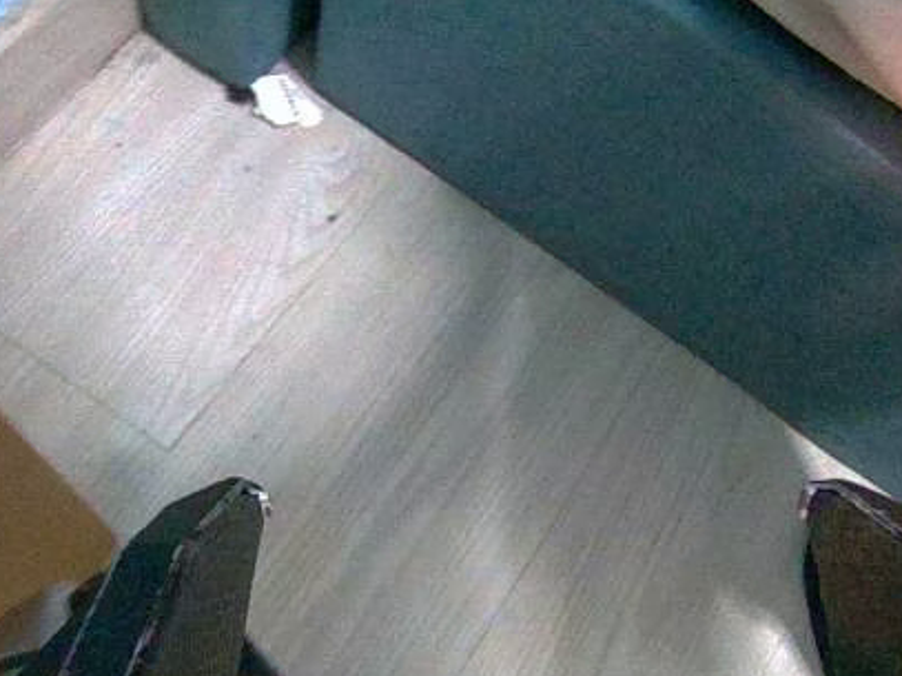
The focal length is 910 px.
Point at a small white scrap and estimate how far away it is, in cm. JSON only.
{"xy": [280, 100], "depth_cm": 58.4}
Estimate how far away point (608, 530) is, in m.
0.54
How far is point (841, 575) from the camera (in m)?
0.10
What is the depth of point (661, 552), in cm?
53.8
